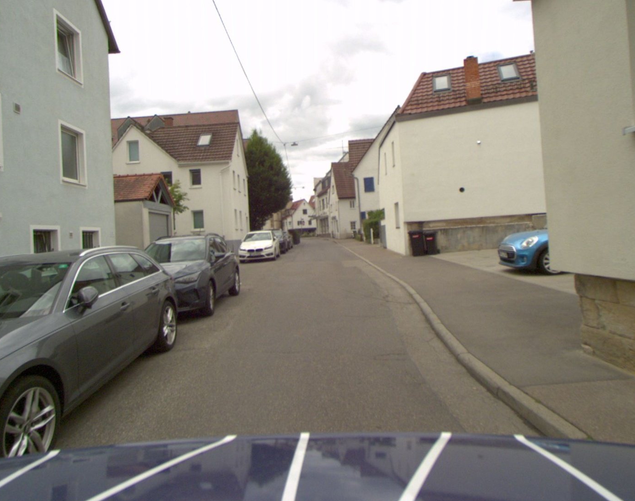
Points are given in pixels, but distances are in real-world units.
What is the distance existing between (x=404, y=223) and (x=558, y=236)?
42.6ft

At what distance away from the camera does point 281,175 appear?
3720 centimetres

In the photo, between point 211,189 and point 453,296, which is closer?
point 453,296

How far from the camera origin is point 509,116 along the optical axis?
51.8 ft

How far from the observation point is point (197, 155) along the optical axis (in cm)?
2514

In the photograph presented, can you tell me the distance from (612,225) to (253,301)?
739cm

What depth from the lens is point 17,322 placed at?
13.8 feet

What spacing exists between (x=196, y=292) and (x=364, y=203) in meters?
31.4

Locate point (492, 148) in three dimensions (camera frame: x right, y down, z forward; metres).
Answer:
(6.70, -3.93, 16.06)

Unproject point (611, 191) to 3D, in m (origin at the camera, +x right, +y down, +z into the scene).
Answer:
(2.42, -0.49, 3.49)

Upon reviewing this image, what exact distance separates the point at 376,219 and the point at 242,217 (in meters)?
10.6

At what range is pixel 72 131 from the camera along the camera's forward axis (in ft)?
33.7

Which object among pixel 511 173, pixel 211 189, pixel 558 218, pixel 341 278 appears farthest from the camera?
pixel 211 189

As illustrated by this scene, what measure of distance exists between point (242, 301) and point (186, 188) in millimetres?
16790

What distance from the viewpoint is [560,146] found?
4092mm

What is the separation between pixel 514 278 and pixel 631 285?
6894 mm

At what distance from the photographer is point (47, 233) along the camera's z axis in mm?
9254

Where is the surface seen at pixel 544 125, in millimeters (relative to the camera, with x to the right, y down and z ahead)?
(2336, -1301, 4321)

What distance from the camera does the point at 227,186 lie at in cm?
2469

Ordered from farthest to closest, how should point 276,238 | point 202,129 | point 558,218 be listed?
point 202,129, point 276,238, point 558,218

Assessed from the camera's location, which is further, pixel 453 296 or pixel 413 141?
pixel 413 141

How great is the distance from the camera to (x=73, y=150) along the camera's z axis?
1029 cm

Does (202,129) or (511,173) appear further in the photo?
(202,129)
